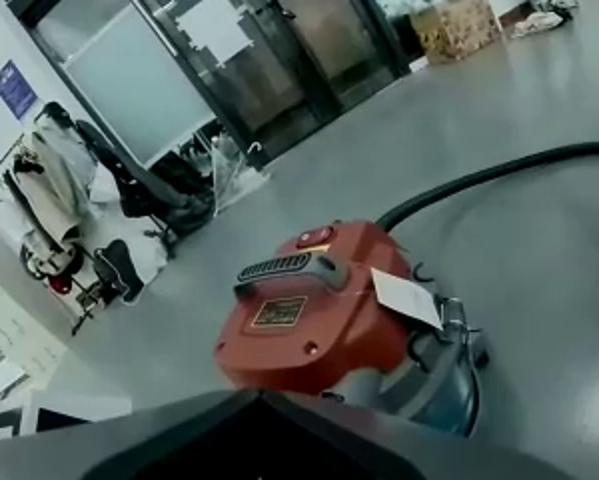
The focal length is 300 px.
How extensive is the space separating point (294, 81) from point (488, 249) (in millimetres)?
2212

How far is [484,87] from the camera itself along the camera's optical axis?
58.38 inches

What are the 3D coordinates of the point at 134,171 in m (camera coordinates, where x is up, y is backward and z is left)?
(0.527, -2.050, 1.230)

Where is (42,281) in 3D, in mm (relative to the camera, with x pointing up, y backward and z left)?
(-367, -2161, 2294)

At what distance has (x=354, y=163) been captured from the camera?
5.405 ft

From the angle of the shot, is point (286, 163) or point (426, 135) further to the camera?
point (286, 163)

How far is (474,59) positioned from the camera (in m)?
1.912

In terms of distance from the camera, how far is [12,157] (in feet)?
5.768

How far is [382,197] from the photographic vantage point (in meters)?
1.231

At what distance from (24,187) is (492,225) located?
275.2cm

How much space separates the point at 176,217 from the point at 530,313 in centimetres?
230.1

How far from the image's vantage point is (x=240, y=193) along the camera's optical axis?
2.289 metres

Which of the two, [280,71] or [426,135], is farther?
[280,71]

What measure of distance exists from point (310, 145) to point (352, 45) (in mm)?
974

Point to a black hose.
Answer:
(576, 155)

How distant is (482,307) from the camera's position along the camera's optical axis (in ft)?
2.081

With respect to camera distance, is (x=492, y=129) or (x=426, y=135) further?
(x=426, y=135)

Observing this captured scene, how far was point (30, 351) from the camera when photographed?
2270mm
